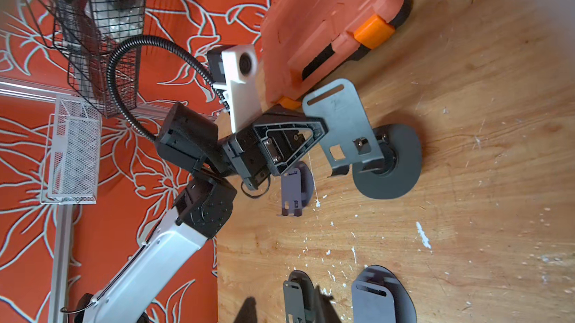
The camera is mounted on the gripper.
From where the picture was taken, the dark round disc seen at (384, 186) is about 28.0 centimeters away.
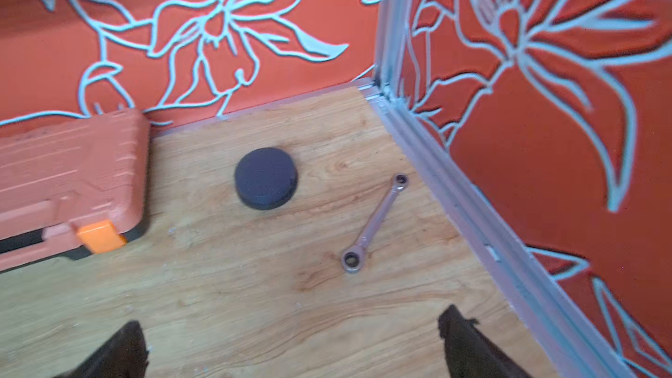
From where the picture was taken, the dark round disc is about 39.5 centimeters away.
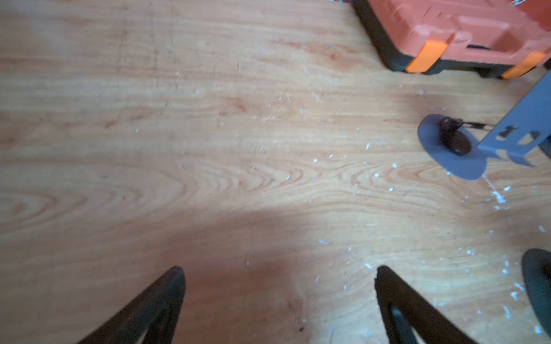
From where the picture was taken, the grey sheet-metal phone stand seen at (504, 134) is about 17.6 centimeters away.
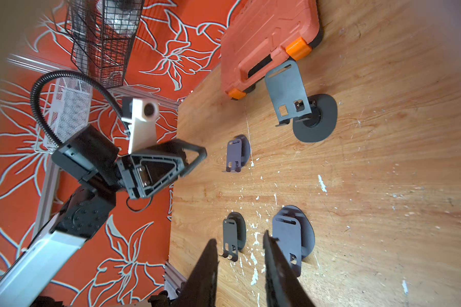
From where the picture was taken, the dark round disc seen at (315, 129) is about 30.7 centimeters away.
